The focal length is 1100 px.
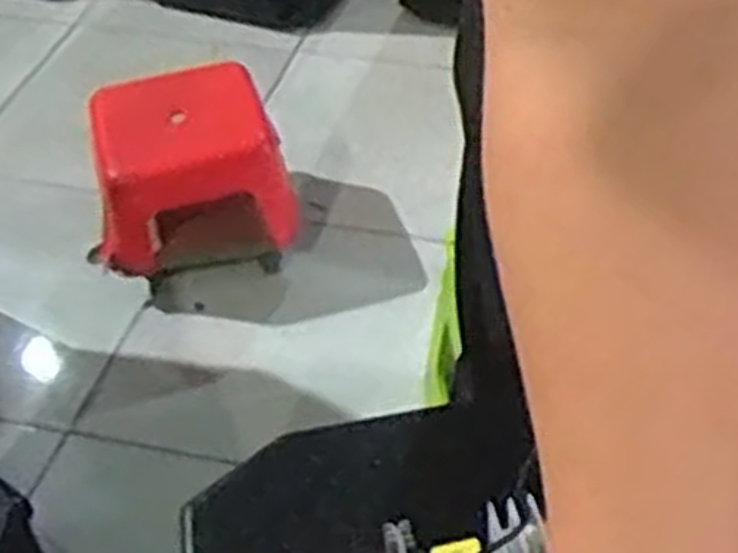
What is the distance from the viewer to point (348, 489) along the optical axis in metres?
0.515

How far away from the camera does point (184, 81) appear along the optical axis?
142.9 cm

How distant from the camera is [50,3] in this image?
6.233ft

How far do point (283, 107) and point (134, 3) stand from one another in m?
0.425

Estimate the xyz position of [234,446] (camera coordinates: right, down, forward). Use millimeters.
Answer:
(-149, 188, 1251)

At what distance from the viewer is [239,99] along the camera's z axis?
1413 mm

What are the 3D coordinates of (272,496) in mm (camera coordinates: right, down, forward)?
(-44, 100, 514)

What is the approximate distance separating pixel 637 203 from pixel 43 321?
3.930 ft

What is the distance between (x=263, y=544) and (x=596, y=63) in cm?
31.7

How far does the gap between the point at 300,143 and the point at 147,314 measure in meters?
0.378

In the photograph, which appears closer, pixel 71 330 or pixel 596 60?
pixel 596 60

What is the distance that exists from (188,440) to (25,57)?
0.848m

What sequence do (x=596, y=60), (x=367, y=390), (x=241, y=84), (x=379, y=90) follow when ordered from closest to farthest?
(x=596, y=60) < (x=367, y=390) < (x=241, y=84) < (x=379, y=90)

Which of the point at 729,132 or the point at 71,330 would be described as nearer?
the point at 729,132

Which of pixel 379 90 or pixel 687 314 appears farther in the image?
pixel 379 90

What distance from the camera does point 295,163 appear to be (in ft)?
5.212

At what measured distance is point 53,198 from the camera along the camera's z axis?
156.1 centimetres

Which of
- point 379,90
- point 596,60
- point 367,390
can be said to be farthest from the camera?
point 379,90

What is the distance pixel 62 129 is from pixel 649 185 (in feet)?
5.053

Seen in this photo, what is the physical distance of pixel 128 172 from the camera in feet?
4.332

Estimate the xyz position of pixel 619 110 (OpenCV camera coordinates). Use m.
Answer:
(0.058, -0.038, 0.250)

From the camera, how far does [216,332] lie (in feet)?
4.507

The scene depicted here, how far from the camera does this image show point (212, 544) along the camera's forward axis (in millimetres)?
496
